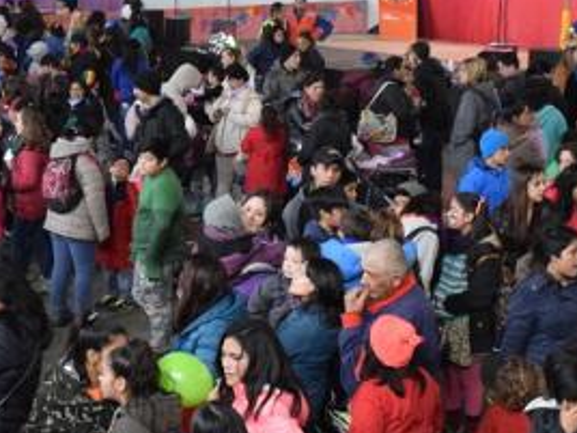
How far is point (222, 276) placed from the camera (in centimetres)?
498

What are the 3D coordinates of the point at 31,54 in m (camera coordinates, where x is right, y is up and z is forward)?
(-2.37, 1.49, 12.02)

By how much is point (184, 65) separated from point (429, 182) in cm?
216

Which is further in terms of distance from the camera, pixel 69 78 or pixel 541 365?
pixel 69 78

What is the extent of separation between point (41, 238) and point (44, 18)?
27.2 feet

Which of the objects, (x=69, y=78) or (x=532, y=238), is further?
(x=69, y=78)

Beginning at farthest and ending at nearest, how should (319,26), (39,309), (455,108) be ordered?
(319,26) > (455,108) > (39,309)

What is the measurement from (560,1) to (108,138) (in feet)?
32.3

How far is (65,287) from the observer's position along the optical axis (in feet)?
25.9

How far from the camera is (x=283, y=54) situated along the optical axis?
40.5ft

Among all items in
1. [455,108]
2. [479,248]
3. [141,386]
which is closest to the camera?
[141,386]

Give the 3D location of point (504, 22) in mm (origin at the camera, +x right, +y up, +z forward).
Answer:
(3056, 2746, 18780)

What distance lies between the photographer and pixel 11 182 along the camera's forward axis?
7790mm

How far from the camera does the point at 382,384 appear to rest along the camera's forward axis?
419cm

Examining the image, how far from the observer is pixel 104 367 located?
4198 millimetres

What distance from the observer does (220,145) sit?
928cm

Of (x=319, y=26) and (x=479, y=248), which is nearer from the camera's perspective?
(x=479, y=248)

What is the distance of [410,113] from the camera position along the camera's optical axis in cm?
939

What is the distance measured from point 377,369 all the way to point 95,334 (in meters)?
0.94

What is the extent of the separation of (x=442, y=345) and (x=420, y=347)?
1679mm

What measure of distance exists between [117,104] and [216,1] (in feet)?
41.9

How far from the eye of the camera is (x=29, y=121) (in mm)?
7497

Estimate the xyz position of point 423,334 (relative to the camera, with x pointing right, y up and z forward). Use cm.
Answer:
(49, -43, 484)
